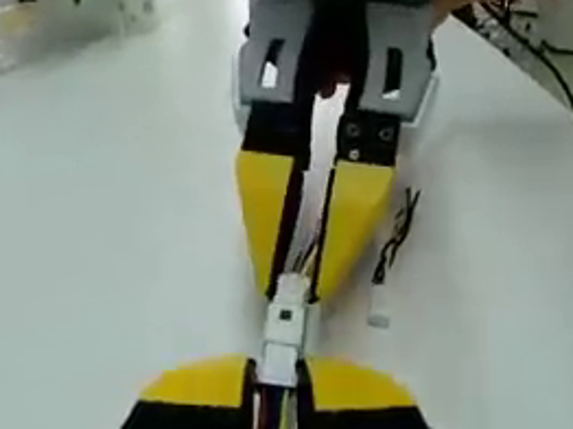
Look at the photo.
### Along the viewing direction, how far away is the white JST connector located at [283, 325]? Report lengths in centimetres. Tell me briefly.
Maybe 13.7 centimeters.

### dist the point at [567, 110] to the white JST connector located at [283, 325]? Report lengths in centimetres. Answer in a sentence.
The distance is about 32.3 centimeters.

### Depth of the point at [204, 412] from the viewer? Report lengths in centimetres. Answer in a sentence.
The point at [204, 412] sits about 8.8 centimeters away.

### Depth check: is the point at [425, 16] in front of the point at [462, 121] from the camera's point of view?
yes

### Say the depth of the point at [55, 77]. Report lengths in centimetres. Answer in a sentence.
I'd estimate 45.6 centimeters.

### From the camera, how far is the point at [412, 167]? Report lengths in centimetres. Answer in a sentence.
It's roughly 26.7 centimeters from the lens.

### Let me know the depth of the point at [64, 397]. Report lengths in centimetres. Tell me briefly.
Roughly 14.6 centimeters.

